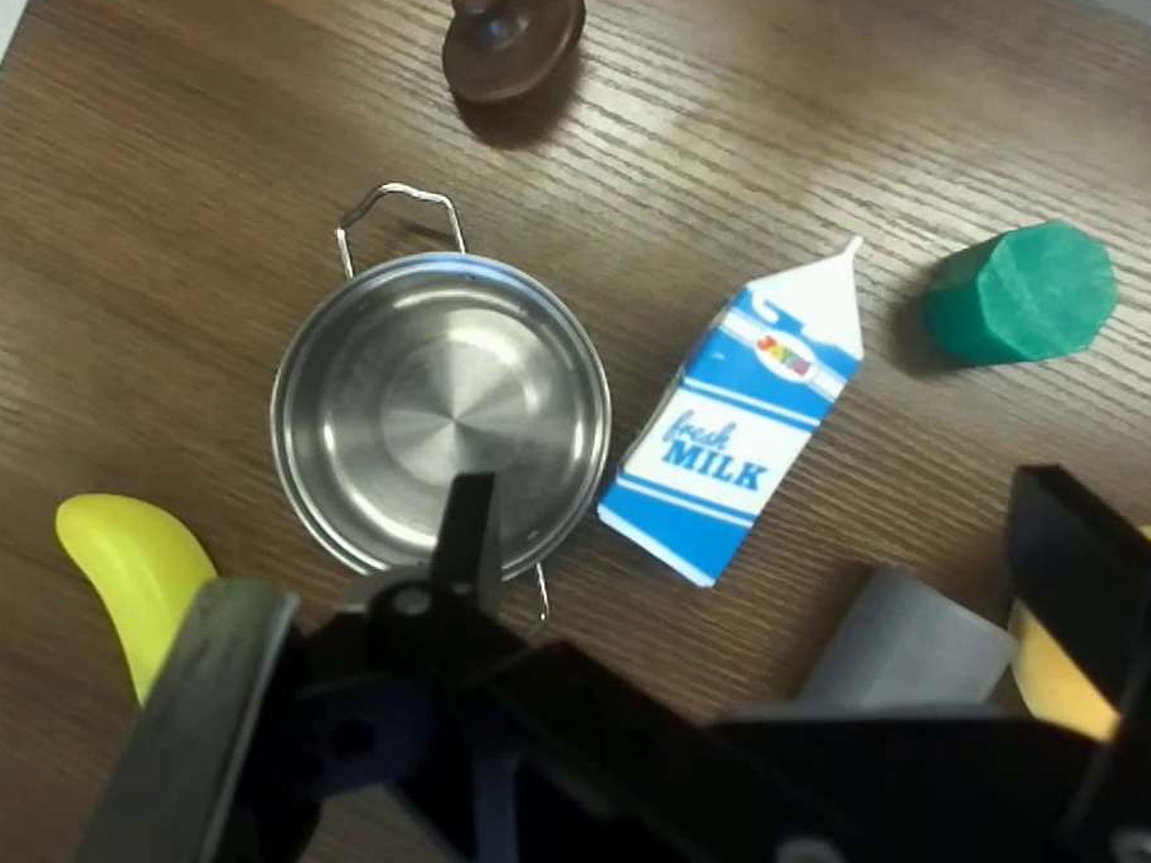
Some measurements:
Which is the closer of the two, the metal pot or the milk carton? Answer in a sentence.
The milk carton is closest.
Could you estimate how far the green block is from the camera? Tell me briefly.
About 0.265 meters from the camera.
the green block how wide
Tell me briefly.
Looks like 0.037 meters.
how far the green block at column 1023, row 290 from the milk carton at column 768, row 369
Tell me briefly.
~0.078 meters
